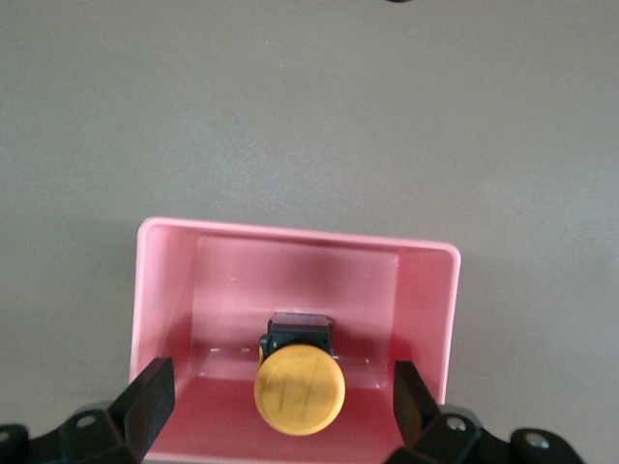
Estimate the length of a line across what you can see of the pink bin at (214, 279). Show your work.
Physical size ~ 14.6 cm
Edges: (132, 336), (448, 360)
Size in the image = sqrt((448 - 132)**2 + (360 - 336)**2) = 317 px
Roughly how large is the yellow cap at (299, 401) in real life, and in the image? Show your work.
Physical size ~ 3.7 cm
Edges: (299, 344), (299, 435)
Size in the image = 435 - 344 = 91 px
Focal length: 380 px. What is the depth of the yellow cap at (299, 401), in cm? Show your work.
Depth = focal length * physical size / size in the image = 380 * 3.7 / 91 = 15.5 cm
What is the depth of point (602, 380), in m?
0.253
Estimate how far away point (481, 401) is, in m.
0.250
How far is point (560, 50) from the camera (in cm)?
24.2
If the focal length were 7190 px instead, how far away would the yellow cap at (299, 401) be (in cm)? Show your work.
Depth = focal length * physical size / size in the image = 7190 * 3.7 / 91 = 292.3 cm
